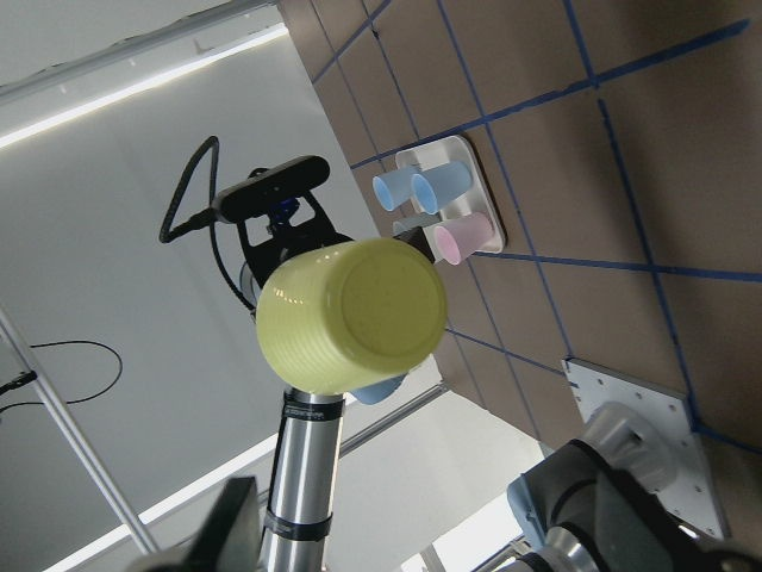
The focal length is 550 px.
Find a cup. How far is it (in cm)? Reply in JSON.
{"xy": [458, 237], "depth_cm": 94.3}
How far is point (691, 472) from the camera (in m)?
0.793
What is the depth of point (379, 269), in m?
0.307
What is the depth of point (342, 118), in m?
1.371
